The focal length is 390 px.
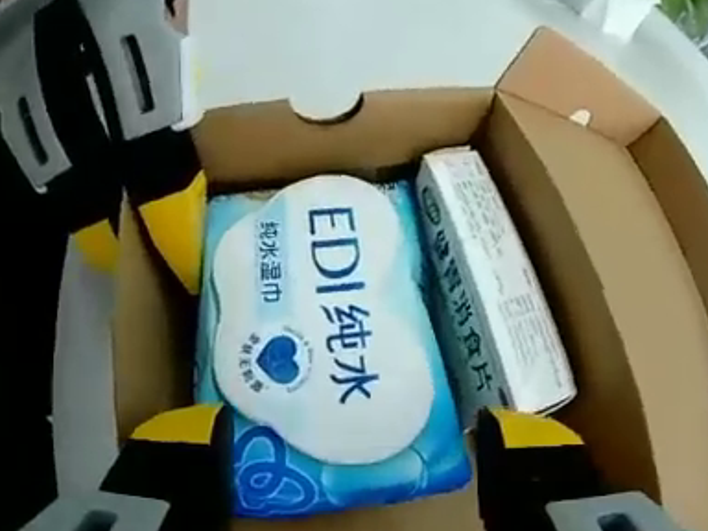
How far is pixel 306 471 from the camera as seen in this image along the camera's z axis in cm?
11.5

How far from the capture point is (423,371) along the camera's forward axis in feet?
0.415

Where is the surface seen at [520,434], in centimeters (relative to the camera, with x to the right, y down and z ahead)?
(4.4, 4.5, 9.0)

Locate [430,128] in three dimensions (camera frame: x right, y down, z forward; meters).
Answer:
(0.034, -0.060, 0.161)

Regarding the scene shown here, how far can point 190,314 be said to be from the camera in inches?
6.38

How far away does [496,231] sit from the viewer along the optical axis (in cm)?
14.9

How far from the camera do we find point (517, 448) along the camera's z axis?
84mm

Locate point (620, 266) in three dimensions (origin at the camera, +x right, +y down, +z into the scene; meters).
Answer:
(0.106, 0.002, 0.129)

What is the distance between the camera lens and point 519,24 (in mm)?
379

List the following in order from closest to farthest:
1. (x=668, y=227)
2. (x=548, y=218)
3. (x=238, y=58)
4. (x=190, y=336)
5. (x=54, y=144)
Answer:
1. (x=54, y=144)
2. (x=548, y=218)
3. (x=190, y=336)
4. (x=668, y=227)
5. (x=238, y=58)

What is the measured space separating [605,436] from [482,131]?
0.140 m

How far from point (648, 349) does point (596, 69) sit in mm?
139

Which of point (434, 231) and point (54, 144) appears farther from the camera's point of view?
point (434, 231)

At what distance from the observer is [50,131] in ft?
0.321

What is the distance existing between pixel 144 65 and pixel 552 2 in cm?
62.0

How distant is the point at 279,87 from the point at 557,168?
0.707 ft

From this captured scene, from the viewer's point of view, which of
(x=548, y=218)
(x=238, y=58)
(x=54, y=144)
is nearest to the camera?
(x=54, y=144)

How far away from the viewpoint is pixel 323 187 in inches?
6.22

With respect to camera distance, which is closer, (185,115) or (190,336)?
(185,115)

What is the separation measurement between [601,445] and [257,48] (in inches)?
14.16

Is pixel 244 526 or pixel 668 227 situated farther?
pixel 668 227

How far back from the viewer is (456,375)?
0.166m

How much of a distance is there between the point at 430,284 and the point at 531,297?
0.051m
